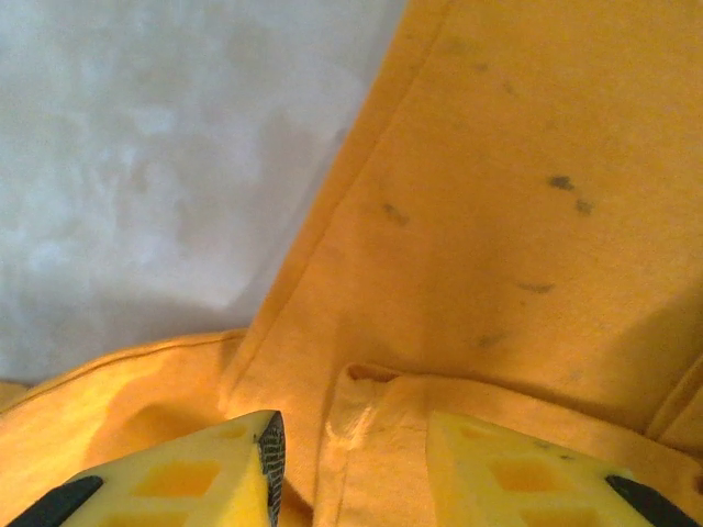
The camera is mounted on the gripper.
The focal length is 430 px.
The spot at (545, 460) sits 6.9 cm from the camera.
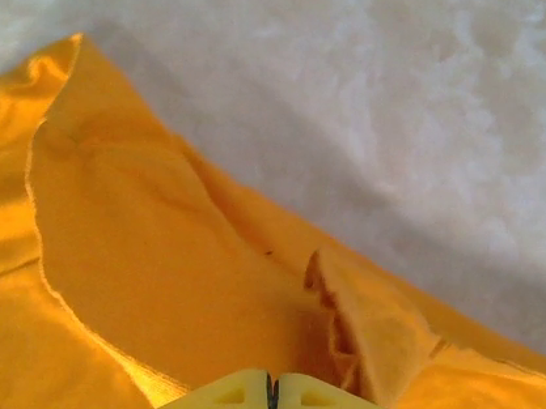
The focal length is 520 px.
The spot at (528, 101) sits 35.5 cm from the camera.
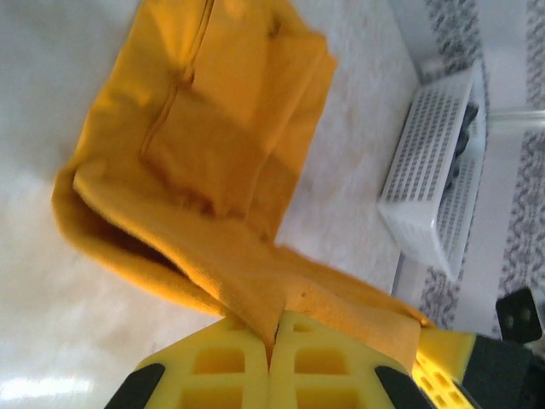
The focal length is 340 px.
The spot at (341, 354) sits 7.0 cm from the camera.
